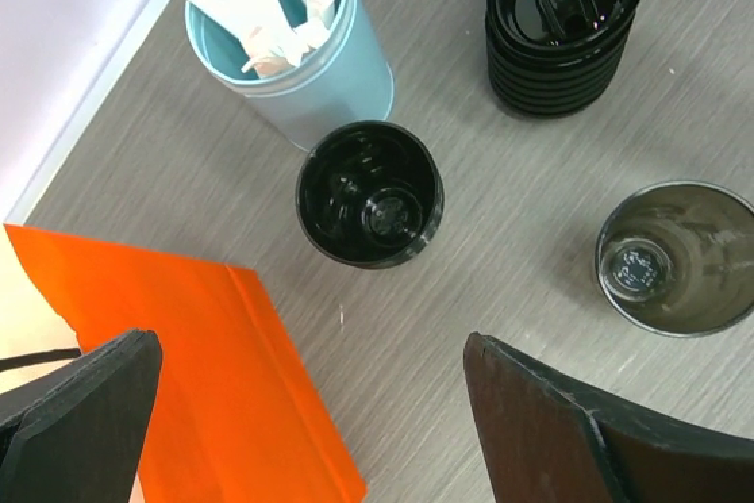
**The black cup near (560, 3) stays where it is. Does the light-blue cup near (341, 87) need to be moved left or right to reach it?**
Right

**Judging by the camera view, is the orange bag near (254, 488) farther away than 4 inches from the gripper's fingertips, straight-line?**
Yes

**On the screen, to get to the orange bag near (254, 488), which vertical direction does the black cup near (560, 3) need to take?**
Down

**can you tell me if the light-blue cup near (341, 87) is down or up from the orange bag near (254, 488) in the picture?**
Up

